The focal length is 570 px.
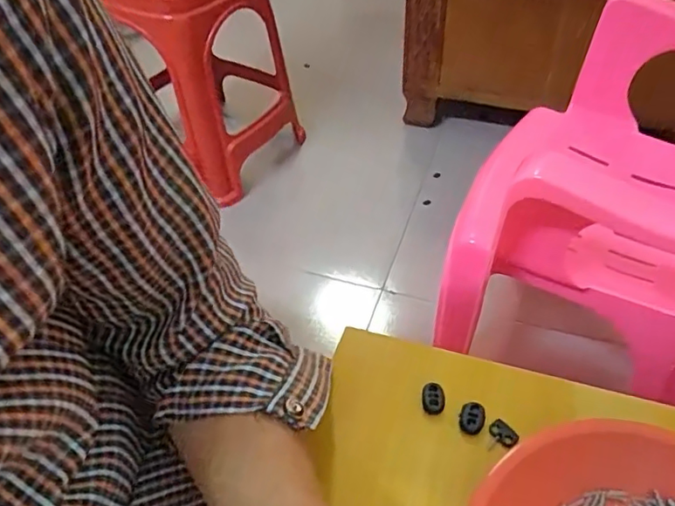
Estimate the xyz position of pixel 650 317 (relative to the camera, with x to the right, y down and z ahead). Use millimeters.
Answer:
(365, 75, 644)

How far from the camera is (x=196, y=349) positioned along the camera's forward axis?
33.2cm

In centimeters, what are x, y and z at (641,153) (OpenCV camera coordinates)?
(46.7, -15.4, 84.9)

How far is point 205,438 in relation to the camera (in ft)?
1.040

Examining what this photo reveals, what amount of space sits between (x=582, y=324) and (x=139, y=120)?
90.6 cm

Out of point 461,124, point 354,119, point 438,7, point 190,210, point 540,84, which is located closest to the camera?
point 190,210

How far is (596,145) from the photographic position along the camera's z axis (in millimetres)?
862

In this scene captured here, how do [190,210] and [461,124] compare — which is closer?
[190,210]

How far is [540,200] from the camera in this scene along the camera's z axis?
0.528 metres

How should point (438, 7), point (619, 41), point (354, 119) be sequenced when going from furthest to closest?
point (354, 119) > point (438, 7) > point (619, 41)

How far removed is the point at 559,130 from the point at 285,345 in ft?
2.178

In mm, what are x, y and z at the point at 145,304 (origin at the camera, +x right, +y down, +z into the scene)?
(-99, 26, 305)

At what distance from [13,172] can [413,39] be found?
1.165 meters

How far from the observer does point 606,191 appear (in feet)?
1.657

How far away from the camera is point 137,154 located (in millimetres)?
259

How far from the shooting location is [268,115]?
1278 mm

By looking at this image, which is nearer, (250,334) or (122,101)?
(122,101)

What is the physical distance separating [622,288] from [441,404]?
16.21 inches

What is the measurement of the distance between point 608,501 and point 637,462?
28 millimetres

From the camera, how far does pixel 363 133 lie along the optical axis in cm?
151.6

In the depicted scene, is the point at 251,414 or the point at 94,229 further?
the point at 251,414

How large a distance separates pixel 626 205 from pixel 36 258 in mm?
474

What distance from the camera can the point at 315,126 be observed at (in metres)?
1.650
